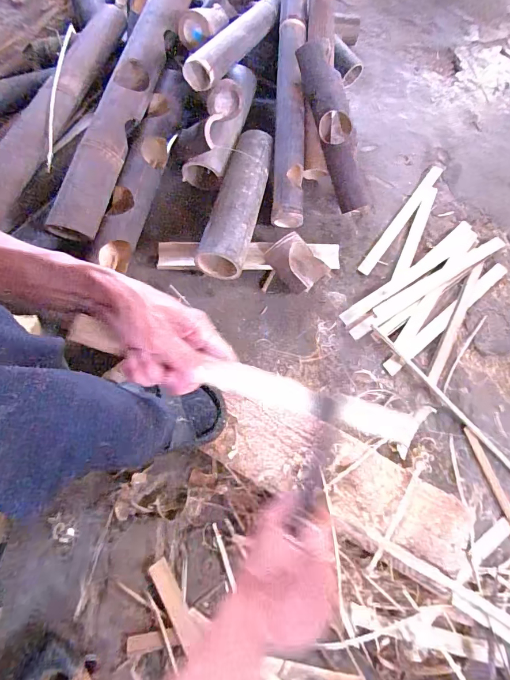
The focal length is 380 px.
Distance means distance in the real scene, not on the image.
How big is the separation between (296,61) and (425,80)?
1.418 ft

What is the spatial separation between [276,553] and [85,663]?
344 mm

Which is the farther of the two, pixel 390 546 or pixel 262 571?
pixel 390 546

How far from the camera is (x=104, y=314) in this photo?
0.355 m

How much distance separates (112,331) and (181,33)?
689 millimetres

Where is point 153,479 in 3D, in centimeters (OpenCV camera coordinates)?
(-14.6, 18.2, 62.4)

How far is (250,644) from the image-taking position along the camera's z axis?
1.171ft

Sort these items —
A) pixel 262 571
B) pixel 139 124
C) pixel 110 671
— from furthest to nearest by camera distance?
1. pixel 139 124
2. pixel 110 671
3. pixel 262 571

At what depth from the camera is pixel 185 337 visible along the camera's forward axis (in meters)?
0.370

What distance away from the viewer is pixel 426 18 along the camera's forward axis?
3.025ft

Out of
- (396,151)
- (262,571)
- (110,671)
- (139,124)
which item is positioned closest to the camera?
(262,571)

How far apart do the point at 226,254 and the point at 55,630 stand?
1.724 ft

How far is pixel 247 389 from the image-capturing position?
1.266ft

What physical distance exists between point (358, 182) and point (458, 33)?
692mm

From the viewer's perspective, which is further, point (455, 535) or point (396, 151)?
point (396, 151)

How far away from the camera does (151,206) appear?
67.1cm

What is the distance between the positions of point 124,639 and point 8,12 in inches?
53.36

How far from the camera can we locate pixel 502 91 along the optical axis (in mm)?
878

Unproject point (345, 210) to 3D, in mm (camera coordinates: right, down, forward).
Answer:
(190, -284, 757)

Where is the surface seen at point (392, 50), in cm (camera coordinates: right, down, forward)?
(37.9, -80.8, 88.9)

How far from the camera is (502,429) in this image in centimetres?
67.8

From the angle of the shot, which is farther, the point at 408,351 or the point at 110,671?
the point at 408,351

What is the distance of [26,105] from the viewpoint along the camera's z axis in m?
0.649
